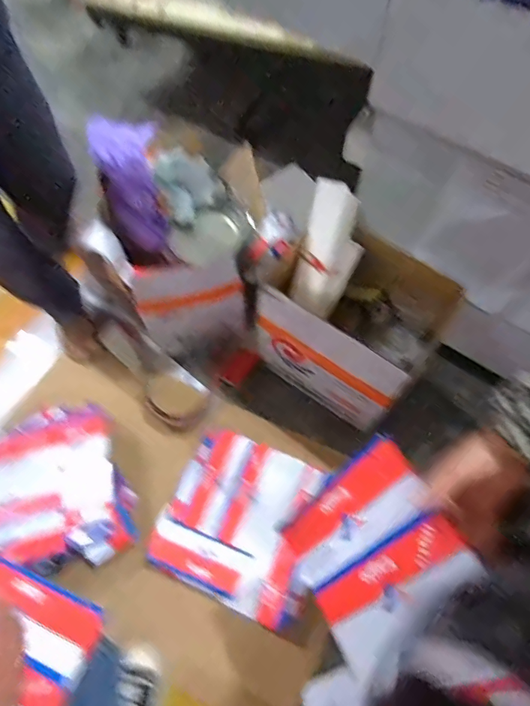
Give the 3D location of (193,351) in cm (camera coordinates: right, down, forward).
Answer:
(-20.4, -0.4, 123.6)

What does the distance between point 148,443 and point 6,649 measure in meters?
0.650

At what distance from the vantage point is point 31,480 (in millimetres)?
988

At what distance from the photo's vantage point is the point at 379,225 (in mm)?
920

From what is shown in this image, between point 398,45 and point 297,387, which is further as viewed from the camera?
point 297,387

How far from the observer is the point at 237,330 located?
120.8 centimetres

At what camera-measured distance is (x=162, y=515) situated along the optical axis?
1.054 m

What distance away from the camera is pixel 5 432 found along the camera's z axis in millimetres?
1124

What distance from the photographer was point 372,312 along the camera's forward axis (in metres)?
1.090

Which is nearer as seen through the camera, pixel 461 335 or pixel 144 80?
pixel 461 335

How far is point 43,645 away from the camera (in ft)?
2.002

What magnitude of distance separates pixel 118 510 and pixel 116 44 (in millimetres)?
1861

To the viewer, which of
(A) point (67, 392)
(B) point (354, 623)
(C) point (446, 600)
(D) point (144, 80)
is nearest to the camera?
(C) point (446, 600)

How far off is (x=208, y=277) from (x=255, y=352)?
31.0 centimetres

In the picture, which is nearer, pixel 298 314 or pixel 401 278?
pixel 298 314

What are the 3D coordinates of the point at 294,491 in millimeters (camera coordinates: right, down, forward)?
(70, 334, 1044)

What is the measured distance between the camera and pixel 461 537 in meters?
0.440

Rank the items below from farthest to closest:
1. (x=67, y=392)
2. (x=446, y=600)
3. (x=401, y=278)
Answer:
(x=67, y=392), (x=401, y=278), (x=446, y=600)

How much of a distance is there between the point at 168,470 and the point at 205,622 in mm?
371

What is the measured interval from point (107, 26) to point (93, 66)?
171 millimetres

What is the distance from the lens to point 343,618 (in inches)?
21.20

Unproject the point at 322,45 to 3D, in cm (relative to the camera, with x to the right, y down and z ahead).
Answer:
(8.5, -45.3, 63.9)

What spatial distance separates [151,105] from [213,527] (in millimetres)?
1655
